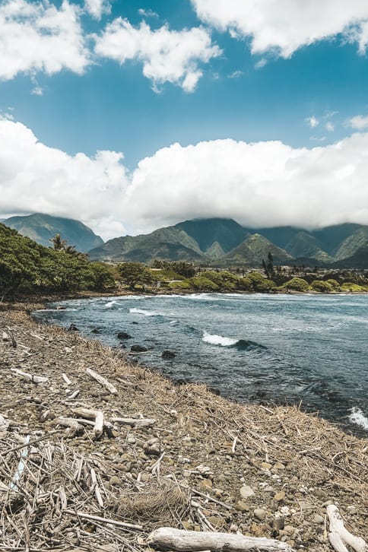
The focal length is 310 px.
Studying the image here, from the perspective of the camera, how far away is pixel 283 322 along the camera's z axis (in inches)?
1842

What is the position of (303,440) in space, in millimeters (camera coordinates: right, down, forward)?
(3575, 4934, 9299)

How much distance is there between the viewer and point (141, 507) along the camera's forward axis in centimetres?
512

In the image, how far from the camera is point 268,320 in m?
49.0

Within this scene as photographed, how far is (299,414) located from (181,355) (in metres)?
13.1

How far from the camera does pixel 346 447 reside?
923cm

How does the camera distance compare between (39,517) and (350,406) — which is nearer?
(39,517)

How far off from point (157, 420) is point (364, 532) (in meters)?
5.67

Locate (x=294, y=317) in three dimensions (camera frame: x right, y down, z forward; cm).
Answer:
(1945, 740, 5495)

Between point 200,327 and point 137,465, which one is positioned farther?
point 200,327

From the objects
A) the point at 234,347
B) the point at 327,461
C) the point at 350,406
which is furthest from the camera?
the point at 234,347

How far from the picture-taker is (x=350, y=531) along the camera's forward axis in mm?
5729

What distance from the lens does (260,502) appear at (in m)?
6.30

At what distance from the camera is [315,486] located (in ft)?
23.3

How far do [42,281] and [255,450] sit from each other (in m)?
64.3

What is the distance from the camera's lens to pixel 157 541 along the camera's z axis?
451cm

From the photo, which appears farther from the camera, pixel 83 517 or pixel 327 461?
pixel 327 461

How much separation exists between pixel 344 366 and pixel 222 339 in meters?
11.5

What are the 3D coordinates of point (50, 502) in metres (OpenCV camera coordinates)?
(-2.14, 3.64, 4.96)

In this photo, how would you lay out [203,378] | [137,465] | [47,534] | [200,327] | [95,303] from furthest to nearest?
[95,303] → [200,327] → [203,378] → [137,465] → [47,534]

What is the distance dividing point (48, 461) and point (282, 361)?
2027 centimetres

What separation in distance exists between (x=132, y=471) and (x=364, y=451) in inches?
276

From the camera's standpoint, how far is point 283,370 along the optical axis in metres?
20.8
